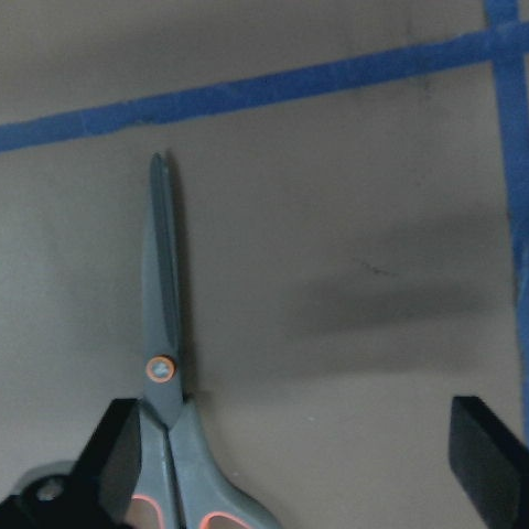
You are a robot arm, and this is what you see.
[request] Report fingertip-to-scissors range. (Unit: cm)
[reply] That's about 6.4 centimeters.
